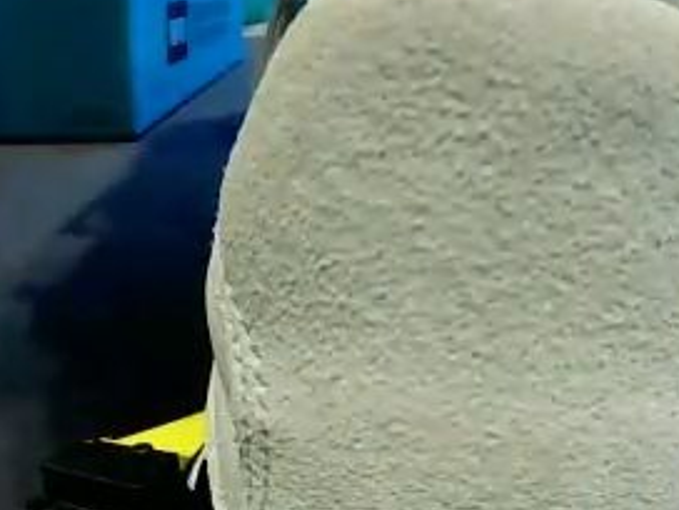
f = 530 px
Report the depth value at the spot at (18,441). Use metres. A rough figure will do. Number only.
0.14

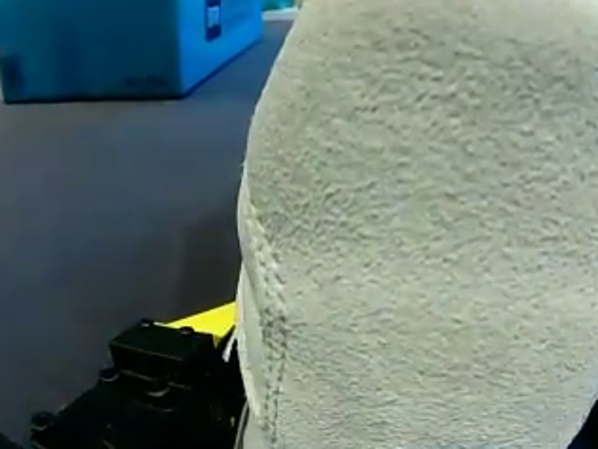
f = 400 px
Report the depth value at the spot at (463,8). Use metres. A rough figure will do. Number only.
0.03

